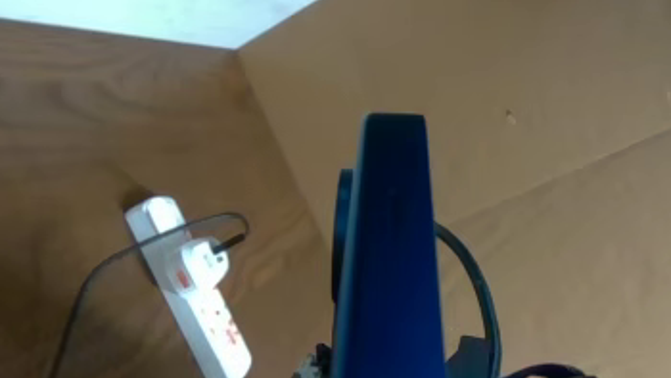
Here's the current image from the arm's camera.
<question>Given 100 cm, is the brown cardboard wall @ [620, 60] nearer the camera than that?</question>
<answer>yes</answer>
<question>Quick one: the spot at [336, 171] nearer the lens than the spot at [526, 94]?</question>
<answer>no</answer>
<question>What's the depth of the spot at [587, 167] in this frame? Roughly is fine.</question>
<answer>88 cm</answer>
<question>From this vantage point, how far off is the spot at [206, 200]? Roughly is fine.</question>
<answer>79 cm</answer>
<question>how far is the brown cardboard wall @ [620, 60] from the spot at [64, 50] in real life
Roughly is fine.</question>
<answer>70 cm</answer>
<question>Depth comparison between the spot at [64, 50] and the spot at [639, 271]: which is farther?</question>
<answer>the spot at [639, 271]</answer>
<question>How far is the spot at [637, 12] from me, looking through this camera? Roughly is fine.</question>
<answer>81 cm</answer>
